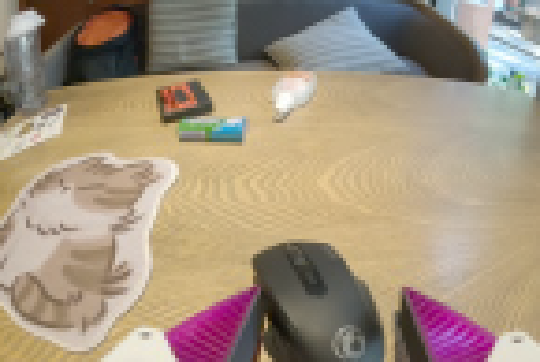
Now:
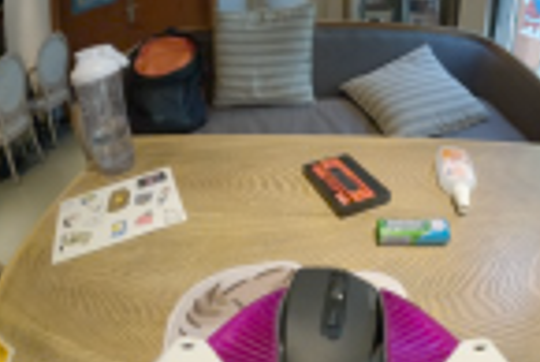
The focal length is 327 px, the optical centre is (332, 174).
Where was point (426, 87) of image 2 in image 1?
[342, 44]
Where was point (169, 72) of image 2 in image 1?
[104, 42]
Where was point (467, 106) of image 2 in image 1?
[384, 61]
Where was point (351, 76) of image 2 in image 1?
[274, 39]
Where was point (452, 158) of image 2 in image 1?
[292, 77]
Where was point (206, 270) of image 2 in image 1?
[54, 162]
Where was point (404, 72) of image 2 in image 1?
[323, 32]
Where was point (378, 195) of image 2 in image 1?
[200, 105]
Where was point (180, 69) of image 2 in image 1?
[114, 38]
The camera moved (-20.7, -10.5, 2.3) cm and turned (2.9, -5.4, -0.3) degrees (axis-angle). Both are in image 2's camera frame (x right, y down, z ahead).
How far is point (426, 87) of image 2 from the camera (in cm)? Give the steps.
In image 1: (342, 44)
Lens distortion: too large to triangulate
Depth ≈ 119.8 cm
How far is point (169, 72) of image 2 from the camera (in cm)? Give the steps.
In image 1: (104, 42)
Lens distortion: too large to triangulate
Depth ≈ 110.0 cm
